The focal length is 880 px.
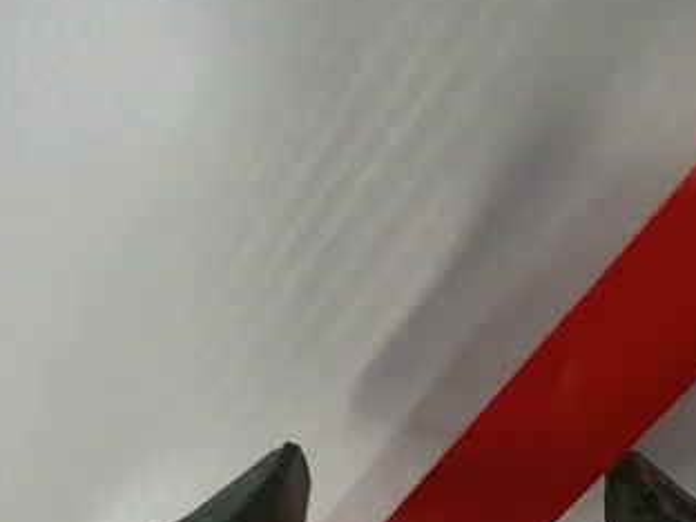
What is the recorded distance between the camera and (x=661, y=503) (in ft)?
0.35

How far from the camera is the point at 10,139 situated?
0.19m

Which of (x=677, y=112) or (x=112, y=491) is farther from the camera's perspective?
(x=112, y=491)

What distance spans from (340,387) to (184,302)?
3.6 centimetres

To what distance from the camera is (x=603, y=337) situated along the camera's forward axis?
13.7 centimetres

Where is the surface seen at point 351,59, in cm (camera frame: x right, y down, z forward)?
(0.1, -3.3, 15.0)

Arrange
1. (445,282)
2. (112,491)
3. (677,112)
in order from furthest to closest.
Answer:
(112,491) > (445,282) > (677,112)

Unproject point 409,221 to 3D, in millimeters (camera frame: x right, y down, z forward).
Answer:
(11, -7, 151)

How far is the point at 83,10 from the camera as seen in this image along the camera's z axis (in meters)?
0.17

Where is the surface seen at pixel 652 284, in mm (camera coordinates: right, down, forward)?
(47, 3, 132)

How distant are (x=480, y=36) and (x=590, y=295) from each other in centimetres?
4.4

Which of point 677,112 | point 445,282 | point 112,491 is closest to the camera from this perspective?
point 677,112

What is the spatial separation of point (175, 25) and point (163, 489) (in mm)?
94

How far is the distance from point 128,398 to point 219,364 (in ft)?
0.08

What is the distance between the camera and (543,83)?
136mm

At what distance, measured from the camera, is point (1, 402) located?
206 mm

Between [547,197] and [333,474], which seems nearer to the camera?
[547,197]

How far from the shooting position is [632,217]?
134 mm

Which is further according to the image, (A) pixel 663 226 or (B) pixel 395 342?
(B) pixel 395 342

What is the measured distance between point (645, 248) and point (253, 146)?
0.235ft

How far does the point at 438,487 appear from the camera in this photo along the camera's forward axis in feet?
0.52

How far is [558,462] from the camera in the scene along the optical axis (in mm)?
143
